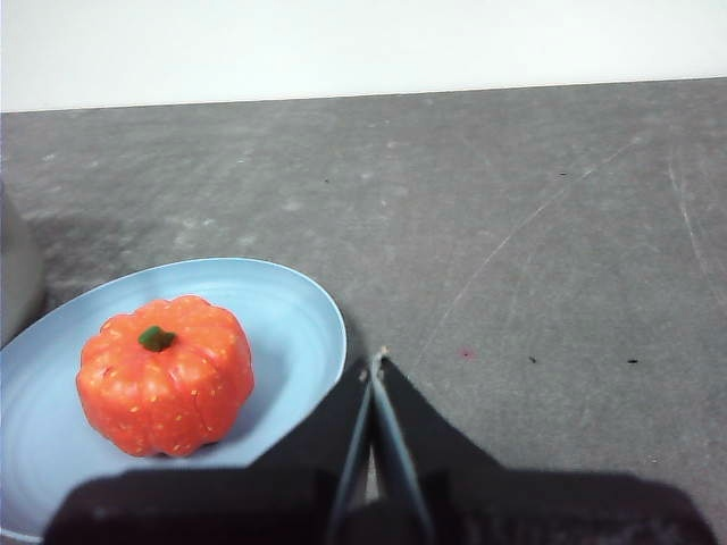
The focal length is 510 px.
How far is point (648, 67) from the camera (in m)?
0.673
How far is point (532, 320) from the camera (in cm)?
31.5
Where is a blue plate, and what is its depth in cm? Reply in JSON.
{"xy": [291, 320], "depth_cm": 32.7}
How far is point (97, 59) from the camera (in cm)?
76.0
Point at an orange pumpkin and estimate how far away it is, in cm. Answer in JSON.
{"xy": [165, 380], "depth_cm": 22.6}
